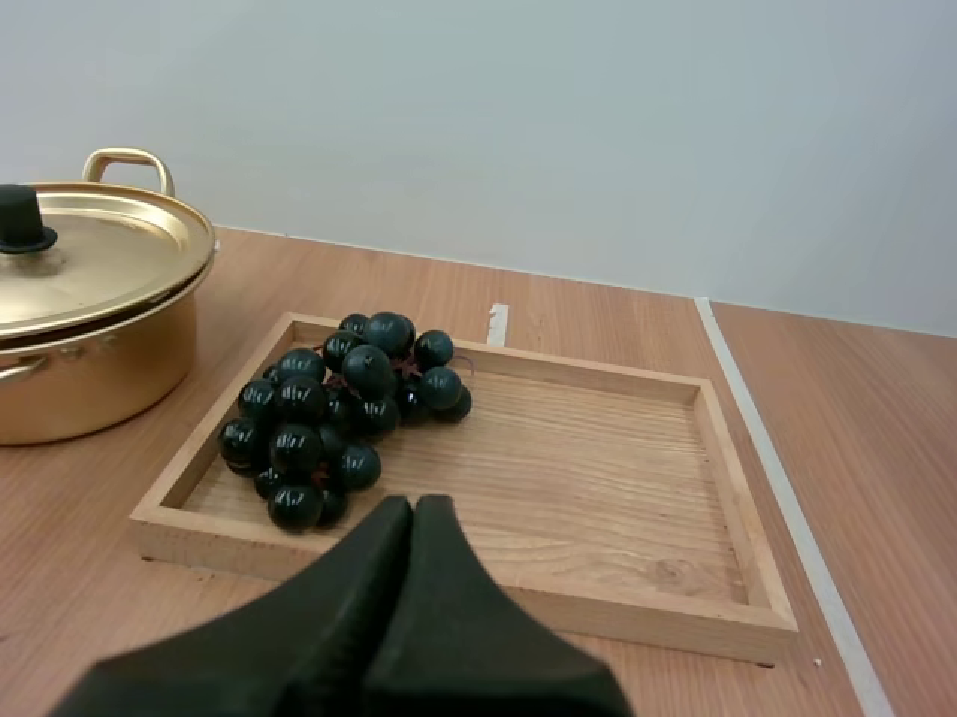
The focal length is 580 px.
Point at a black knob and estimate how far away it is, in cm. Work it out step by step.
Position in the image: (24, 235)
Edge pixels: (28, 187), (28, 251)
Apparent size = 251 - 187 = 64 px
Physical size ~ 3.0 cm
Depth = focal length * physical size / apparent size = 580 * 3.0 / 64 = 27.2 cm
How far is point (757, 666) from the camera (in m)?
0.229
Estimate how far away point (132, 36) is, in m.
0.408
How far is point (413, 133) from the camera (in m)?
0.429
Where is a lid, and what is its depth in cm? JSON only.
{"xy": [105, 247], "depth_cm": 29.3}
